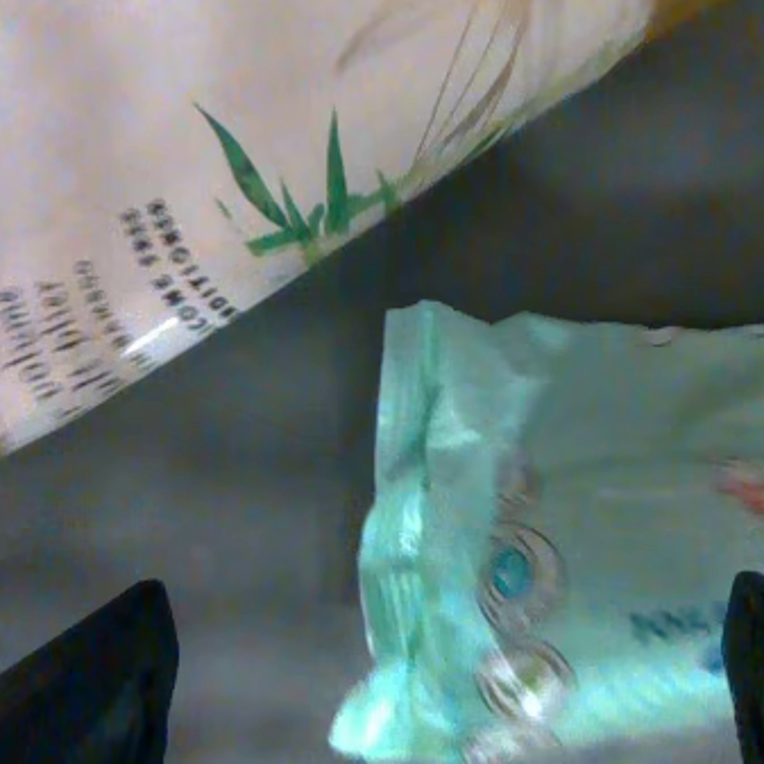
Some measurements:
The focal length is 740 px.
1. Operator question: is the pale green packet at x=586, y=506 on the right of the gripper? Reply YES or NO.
YES
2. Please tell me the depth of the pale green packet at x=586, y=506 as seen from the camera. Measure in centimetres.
10.7 cm
